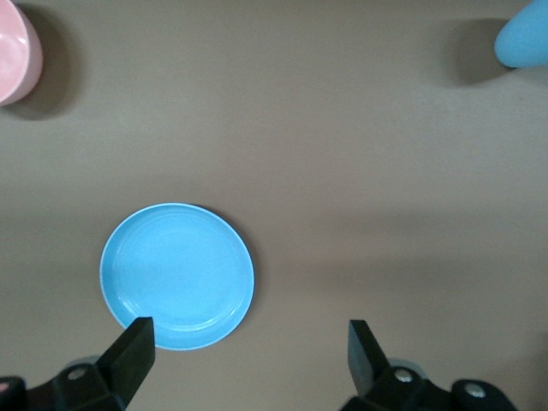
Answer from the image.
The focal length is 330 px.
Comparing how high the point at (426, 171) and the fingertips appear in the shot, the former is higher.
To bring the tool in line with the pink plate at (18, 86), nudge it left.
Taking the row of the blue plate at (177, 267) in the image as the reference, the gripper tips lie below it.
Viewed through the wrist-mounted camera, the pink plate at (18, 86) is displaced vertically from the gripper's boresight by 16.7 cm up.
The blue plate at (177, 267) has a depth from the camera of 44.2 cm.
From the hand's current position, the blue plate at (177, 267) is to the left.
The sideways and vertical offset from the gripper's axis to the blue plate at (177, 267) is 11.8 cm left and 5.4 cm down.
